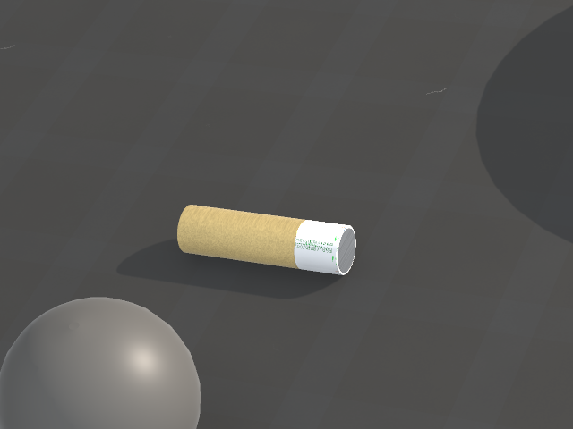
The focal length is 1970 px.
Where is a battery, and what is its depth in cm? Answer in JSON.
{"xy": [267, 239], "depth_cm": 72.1}
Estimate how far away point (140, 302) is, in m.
0.730
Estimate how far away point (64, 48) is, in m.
0.868
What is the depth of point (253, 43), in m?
0.846
